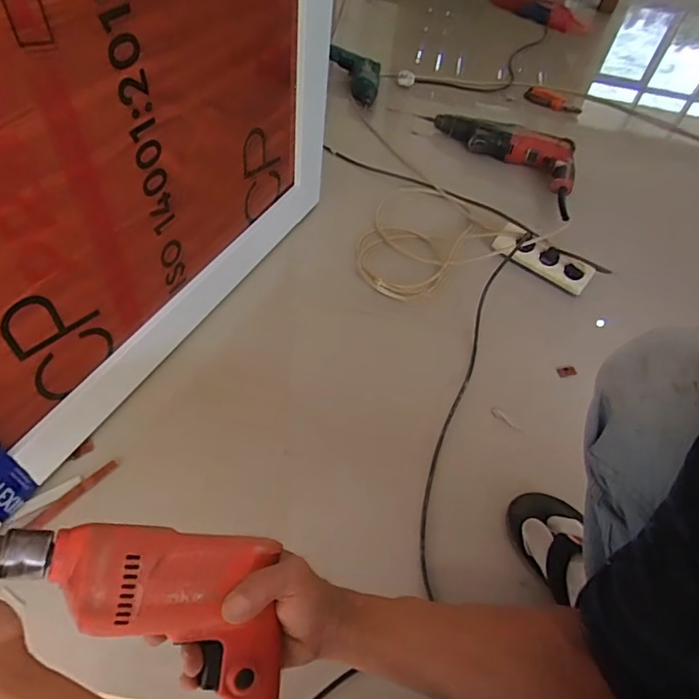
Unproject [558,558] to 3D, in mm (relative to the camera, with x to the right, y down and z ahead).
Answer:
(263, 263, 644)

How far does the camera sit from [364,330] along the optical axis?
89.8 centimetres

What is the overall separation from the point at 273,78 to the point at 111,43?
32.9 centimetres

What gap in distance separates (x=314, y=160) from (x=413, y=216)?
233 millimetres

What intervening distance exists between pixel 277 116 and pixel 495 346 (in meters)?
0.528

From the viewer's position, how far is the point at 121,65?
495 mm

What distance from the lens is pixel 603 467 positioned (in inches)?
15.53

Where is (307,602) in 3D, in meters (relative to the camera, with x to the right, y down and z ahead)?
(-0.033, 0.202, 0.406)

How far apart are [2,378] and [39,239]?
0.154m

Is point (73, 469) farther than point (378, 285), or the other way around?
point (378, 285)

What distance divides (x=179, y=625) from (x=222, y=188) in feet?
1.947

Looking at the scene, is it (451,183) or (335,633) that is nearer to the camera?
(335,633)

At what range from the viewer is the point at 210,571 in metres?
0.379

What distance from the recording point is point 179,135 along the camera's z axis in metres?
0.623

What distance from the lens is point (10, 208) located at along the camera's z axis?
0.453m

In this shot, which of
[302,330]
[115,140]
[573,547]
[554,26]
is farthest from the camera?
[554,26]

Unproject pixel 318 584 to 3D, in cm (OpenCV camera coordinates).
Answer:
(-2.5, 19.3, 41.9)

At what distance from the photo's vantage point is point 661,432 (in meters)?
0.363

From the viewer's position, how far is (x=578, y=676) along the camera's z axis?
37.7 cm

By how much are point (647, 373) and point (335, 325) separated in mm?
586

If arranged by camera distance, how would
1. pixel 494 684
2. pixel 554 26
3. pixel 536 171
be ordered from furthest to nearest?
pixel 554 26 → pixel 536 171 → pixel 494 684

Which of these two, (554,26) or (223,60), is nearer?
(223,60)

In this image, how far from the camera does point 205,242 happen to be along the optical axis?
2.571ft
